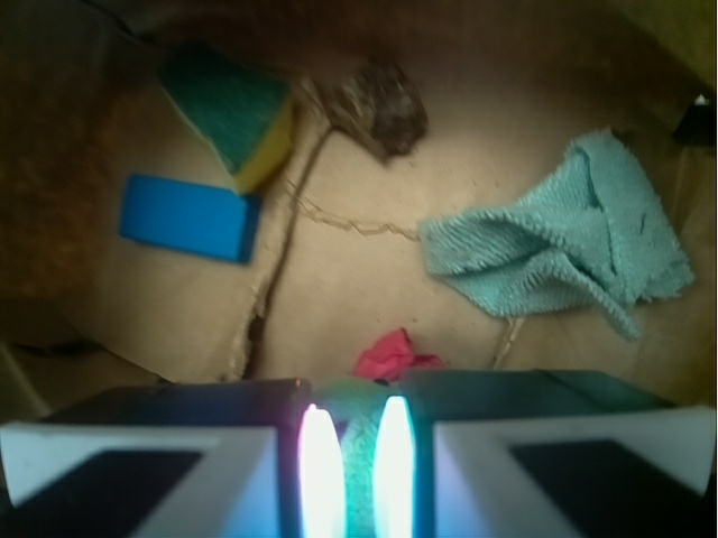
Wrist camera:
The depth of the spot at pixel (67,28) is 5.7 in.
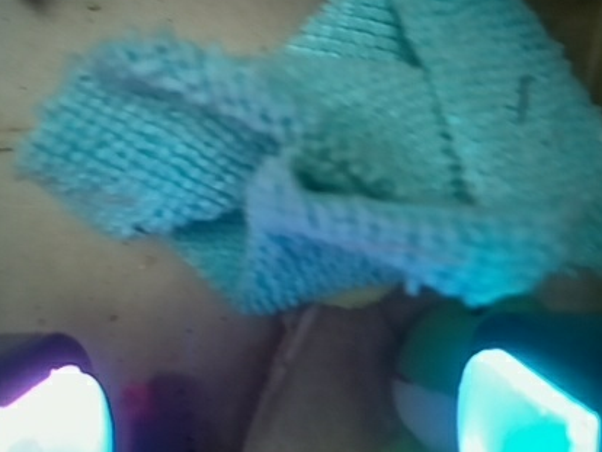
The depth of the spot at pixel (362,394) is 4.4 in.
